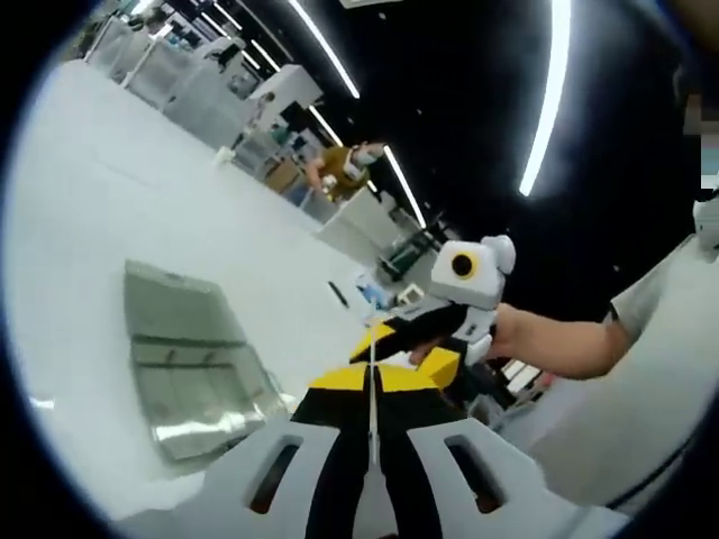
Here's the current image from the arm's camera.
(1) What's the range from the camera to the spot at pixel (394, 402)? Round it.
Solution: approx. 0.07 metres
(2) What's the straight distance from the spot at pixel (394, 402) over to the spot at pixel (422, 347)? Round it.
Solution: approx. 0.16 metres
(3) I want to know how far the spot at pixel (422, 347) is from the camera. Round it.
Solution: approx. 0.22 metres
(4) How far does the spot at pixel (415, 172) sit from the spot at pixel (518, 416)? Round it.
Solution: approx. 5.11 metres
